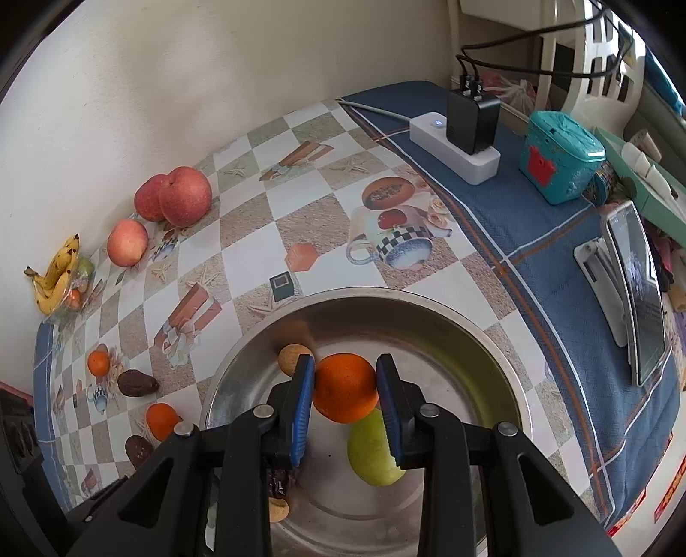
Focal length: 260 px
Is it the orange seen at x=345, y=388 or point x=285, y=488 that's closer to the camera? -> the orange seen at x=345, y=388
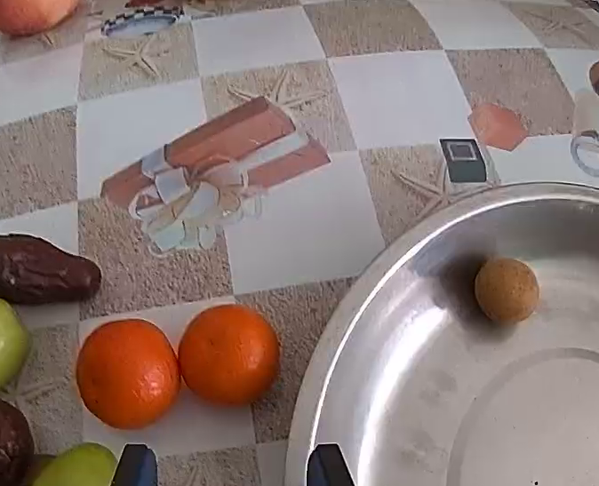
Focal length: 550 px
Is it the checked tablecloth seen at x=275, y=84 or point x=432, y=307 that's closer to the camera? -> point x=432, y=307
